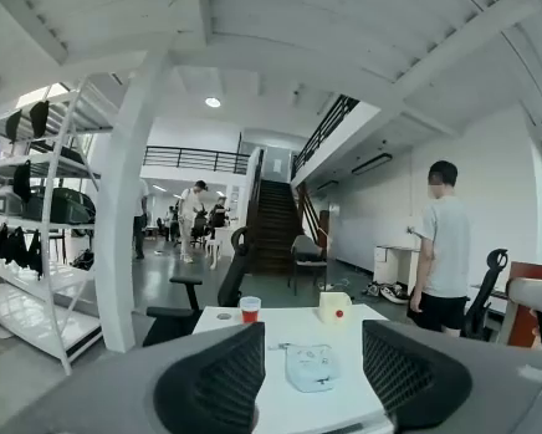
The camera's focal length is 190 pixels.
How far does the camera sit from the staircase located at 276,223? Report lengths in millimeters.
4675mm
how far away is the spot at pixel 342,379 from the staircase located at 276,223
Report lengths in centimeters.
433.3cm
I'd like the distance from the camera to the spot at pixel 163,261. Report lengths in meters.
3.744m
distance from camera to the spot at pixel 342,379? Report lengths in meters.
0.350m
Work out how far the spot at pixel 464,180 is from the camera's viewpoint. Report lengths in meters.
1.659m
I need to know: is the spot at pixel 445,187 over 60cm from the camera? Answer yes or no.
yes
